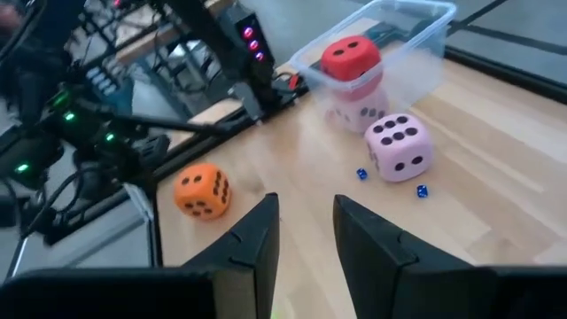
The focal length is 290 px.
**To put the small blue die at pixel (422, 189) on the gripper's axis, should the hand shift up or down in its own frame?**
down

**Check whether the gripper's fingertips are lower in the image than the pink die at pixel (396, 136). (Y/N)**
Y

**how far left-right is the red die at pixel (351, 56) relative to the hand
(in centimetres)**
right: 9.9 cm

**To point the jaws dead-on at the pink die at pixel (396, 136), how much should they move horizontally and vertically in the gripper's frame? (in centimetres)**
right: 16.0 cm / down: 6.6 cm

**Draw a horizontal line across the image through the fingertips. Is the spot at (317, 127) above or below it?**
above

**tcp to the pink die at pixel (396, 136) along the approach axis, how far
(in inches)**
12.4 in

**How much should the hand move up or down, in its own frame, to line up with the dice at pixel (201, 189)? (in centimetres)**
down: 17.7 cm

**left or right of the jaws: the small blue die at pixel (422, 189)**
right

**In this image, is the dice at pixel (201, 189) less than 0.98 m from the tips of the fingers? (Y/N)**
Y

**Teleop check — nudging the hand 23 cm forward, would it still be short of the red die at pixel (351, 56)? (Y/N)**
Y

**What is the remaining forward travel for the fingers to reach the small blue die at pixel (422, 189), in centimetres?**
29.3 cm

